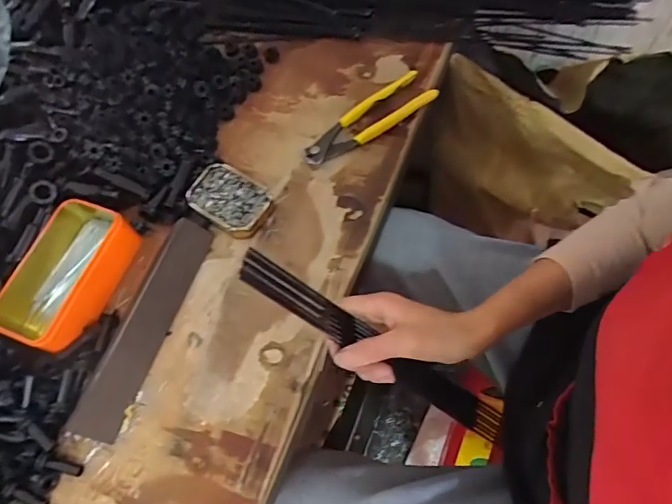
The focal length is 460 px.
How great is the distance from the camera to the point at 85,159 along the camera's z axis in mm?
509

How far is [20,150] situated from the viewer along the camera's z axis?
0.488 metres

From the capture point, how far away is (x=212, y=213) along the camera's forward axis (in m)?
0.480

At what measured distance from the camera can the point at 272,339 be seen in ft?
1.427

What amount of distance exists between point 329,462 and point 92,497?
0.707 ft

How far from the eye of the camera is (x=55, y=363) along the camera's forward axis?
43.2 cm

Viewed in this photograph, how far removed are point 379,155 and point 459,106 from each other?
203 mm

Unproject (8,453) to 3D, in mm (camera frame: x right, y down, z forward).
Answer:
(-285, 176, 399)

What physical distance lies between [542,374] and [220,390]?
0.353m

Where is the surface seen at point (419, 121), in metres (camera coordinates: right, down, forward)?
(0.096, -0.151, 0.529)

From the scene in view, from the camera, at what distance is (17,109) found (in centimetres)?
54.1

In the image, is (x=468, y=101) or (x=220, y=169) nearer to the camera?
(x=220, y=169)

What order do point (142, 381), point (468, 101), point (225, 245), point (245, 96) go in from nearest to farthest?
1. point (142, 381)
2. point (225, 245)
3. point (245, 96)
4. point (468, 101)

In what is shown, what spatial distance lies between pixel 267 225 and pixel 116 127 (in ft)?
0.669

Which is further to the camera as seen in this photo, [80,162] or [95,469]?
[80,162]

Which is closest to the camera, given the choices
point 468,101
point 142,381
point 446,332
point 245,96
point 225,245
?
point 446,332

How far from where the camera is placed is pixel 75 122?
20.39 inches

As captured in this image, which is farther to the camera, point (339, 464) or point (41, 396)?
point (339, 464)

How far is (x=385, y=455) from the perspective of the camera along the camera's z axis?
3.438ft

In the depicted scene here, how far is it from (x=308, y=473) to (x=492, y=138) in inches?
19.54

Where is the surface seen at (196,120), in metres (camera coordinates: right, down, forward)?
(-0.163, -0.154, 0.534)

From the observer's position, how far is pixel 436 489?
449mm

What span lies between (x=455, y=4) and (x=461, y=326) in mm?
378
